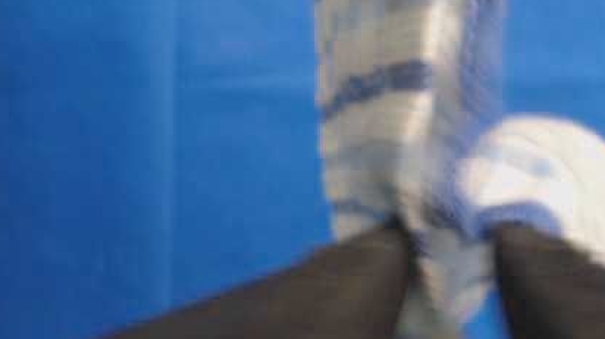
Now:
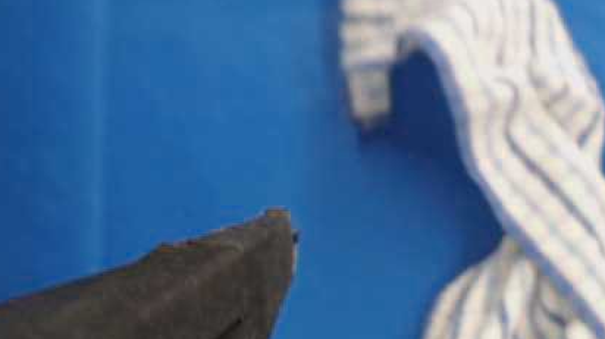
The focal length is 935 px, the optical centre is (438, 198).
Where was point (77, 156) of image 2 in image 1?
[145, 251]
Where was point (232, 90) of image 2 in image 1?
[285, 191]
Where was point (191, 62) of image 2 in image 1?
[248, 165]
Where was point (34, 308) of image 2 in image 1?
on the gripper
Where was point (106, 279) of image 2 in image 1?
on the gripper
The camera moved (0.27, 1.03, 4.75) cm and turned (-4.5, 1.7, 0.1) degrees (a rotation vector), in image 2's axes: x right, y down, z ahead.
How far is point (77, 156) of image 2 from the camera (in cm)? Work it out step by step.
In image 1: (145, 251)
Lens distortion: small
Corrected for the turn = (145, 251) rotated by (4.5, -1.7, -0.1) degrees = (115, 178)
Disparity in x = 115 - 77 = 38 px
Pixels from centre = 115 - 438 = -323 px
Depth = (focal length * move right - pixels from centre * move ahead) / disparity = (935 * 0.27 - (-323) * 4.75) / 38 = (252.45 - (-1534.25)) / 38 = 1786.7 / 38 = 47.0 cm
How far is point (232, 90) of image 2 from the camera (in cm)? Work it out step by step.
In image 1: (285, 191)
Lens distortion: small
Corrected for the turn = (285, 191) rotated by (4.5, -1.7, -0.1) degrees = (256, 117)
Disparity in y = 117 - 90 = 27 px
Pixels from centre = 117 - 198 = -81 px
Depth = (focal length * move down - pixels from centre * move ahead) / disparity = (935 * 1.03 - (-81) * 4.75) / 27 = (963.05 - (-384.75)) / 27 = 1347.8 / 27 = 49.9 cm
